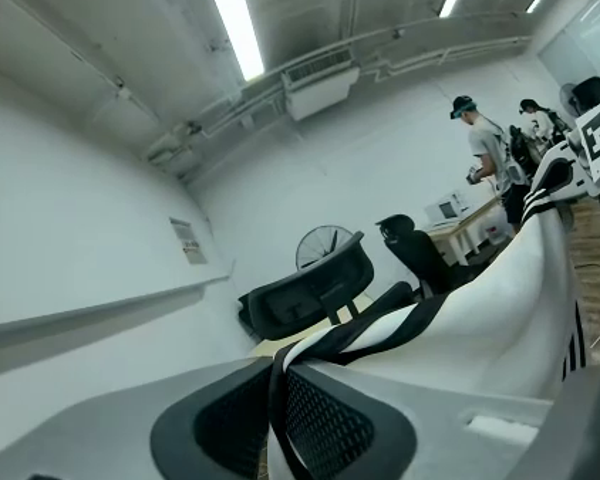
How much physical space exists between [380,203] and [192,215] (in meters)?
2.600

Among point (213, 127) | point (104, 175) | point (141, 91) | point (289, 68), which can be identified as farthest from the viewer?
point (213, 127)

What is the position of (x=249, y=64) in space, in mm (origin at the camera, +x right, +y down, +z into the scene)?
(-406, -1530, 1535)

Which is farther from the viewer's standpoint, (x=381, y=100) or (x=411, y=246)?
(x=381, y=100)

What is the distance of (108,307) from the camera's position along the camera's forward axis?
891mm

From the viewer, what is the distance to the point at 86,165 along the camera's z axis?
1102 mm

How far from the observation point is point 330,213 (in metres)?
2.964

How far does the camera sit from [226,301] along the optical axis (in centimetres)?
252.3

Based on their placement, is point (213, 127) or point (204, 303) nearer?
point (204, 303)

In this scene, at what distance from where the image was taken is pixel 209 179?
300.5 centimetres

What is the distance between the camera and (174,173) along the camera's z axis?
2.678 meters

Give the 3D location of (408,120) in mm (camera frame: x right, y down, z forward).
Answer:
(1776, -1933, 3070)

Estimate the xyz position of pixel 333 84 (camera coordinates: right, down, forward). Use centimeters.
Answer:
(46.8, -203.8, 247.7)

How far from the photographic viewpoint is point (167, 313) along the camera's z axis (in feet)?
4.801

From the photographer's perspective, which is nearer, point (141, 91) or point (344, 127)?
point (141, 91)

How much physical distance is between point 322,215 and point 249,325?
1.774m

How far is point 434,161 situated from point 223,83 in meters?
3.131

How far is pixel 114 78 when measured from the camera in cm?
105.1

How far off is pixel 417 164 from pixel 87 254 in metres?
3.856

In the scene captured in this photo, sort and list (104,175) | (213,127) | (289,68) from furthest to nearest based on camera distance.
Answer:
(213,127) → (289,68) → (104,175)

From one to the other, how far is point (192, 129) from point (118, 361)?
2109mm

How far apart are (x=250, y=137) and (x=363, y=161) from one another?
170.1cm

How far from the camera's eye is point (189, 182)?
2983 mm
